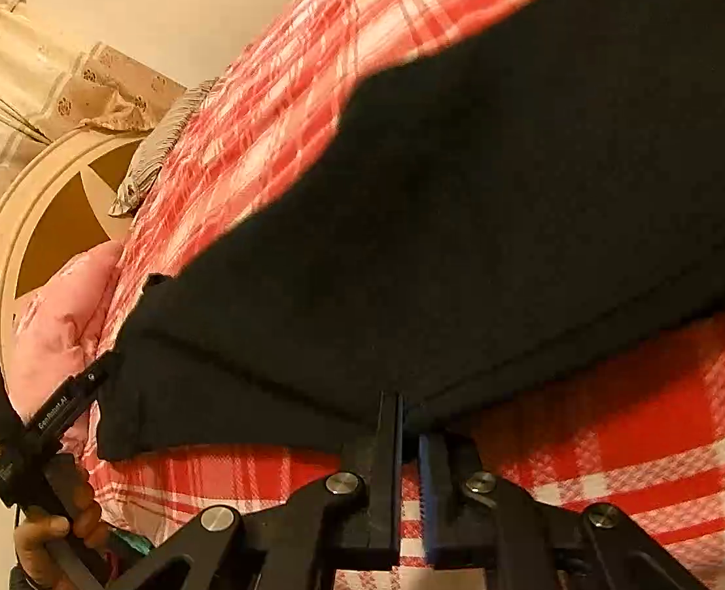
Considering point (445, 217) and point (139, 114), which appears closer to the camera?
point (445, 217)

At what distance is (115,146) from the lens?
4.569 feet

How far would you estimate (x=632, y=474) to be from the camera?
75mm

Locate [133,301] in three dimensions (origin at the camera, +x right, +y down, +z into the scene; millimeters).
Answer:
(-366, 10, 567)

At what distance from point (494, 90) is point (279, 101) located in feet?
1.10

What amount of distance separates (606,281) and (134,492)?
43.7 centimetres

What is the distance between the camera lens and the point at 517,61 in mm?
114

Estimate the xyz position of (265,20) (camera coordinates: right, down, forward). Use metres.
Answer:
(-0.544, -1.422, 1.704)

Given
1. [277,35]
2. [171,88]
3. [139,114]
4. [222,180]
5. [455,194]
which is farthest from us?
[171,88]

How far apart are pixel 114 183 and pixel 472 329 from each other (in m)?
1.69

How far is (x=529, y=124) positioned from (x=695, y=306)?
0.235ft

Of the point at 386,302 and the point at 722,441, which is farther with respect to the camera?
the point at 386,302

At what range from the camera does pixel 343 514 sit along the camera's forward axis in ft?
0.23

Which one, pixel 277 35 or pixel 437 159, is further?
pixel 277 35

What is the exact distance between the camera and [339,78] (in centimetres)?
26.4

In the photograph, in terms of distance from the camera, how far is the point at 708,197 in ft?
0.22

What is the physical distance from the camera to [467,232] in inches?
4.53

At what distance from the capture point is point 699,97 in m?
0.07

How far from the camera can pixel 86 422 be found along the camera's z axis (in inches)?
26.19

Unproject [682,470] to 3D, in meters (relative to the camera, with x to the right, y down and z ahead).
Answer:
(0.075, 0.042, 0.066)

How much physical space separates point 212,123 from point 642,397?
0.79 meters

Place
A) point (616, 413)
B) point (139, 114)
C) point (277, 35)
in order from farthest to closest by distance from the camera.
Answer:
point (139, 114) → point (277, 35) → point (616, 413)

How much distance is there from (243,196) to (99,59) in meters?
1.92
